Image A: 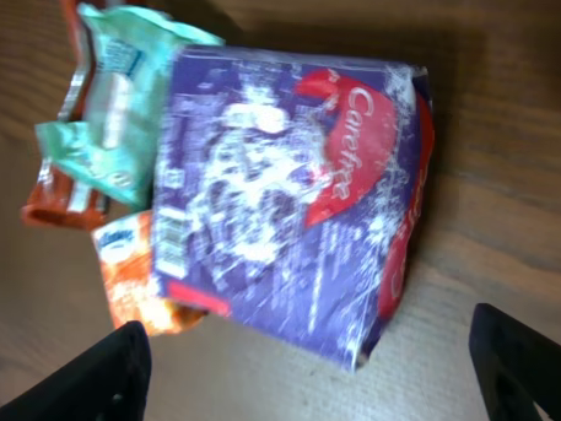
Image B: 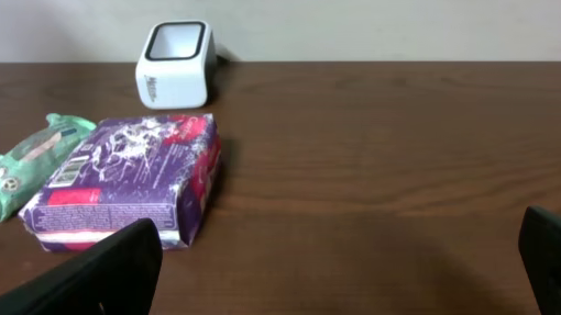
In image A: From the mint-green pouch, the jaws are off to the right as seen in the photo.
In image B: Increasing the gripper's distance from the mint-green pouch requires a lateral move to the right.
